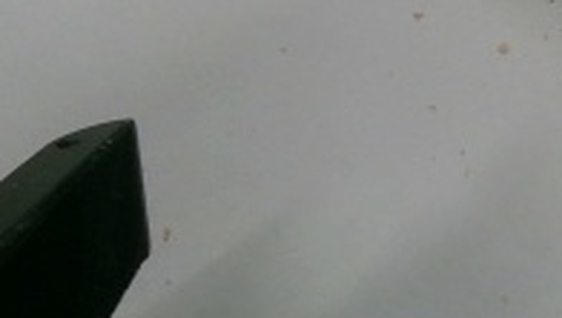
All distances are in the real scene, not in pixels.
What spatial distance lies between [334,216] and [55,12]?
0.092 metres

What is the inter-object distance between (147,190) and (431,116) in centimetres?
6.6

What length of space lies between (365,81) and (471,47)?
0.100 feet

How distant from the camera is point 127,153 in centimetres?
8.9

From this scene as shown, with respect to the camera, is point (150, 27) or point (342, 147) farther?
point (150, 27)

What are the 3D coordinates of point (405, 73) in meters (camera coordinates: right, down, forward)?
(0.031, -0.021, 0.151)

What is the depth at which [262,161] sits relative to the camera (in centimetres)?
14.1

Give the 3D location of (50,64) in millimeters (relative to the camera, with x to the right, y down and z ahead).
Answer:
(-55, -23, 157)

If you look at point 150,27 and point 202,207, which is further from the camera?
point 150,27

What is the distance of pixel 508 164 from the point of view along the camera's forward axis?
13.7 centimetres

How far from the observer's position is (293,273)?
0.127 m

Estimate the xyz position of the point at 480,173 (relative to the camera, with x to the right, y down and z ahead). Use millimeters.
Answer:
(45, 3, 136)

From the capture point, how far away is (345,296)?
0.124m

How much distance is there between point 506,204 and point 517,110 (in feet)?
0.086

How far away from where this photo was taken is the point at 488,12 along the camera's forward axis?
0.528 ft

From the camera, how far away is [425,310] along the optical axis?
121 mm

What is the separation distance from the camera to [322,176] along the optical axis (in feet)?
0.453

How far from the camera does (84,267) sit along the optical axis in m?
0.079

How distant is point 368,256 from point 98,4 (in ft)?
0.320

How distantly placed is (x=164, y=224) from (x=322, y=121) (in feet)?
0.137

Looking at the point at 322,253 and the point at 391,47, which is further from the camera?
the point at 391,47
